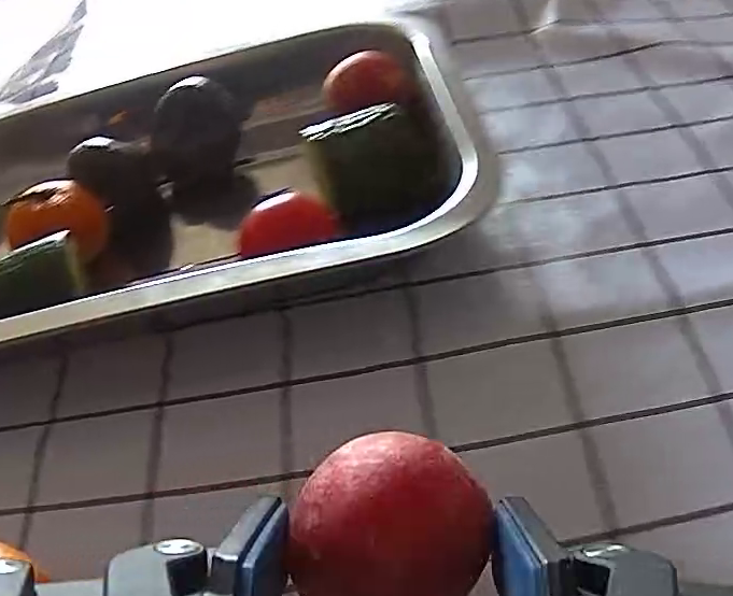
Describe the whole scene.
A gripper with blue-padded jaws holds a round red object above a pale cloth with a dark grid pattern. Beyond it is a metal tray holding several pieces of produce, including red, orange, dark and green items. Bright light falls from the far side, leaving the near sides of the items in shadow.

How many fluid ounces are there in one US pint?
16 US fluid ounces

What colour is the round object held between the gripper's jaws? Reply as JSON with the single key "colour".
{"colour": "red"}

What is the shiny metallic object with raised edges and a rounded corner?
A metal tray

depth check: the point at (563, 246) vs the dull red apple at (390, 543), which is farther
Between the point at (563, 246) and the dull red apple at (390, 543), the greater distance from the camera belongs to the point at (563, 246).

